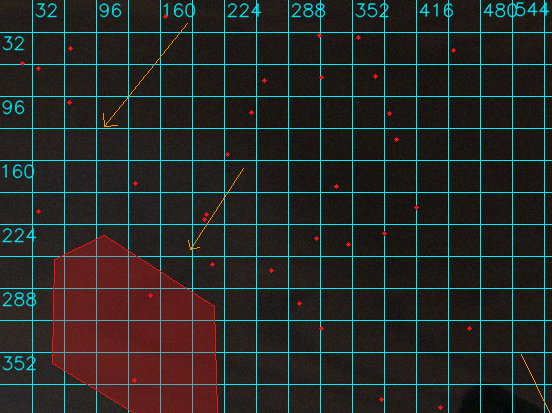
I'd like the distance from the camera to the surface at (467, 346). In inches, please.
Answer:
17.4 inches
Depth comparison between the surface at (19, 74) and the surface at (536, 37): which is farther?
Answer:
The surface at (536, 37)
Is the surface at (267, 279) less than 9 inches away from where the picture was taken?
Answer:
No
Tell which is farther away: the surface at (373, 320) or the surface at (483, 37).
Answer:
The surface at (483, 37)
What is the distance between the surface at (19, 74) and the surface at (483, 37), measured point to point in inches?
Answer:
13.0 inches
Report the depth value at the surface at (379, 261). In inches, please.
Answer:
17.5 inches
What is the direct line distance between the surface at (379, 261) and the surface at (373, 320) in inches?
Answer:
1.5 inches
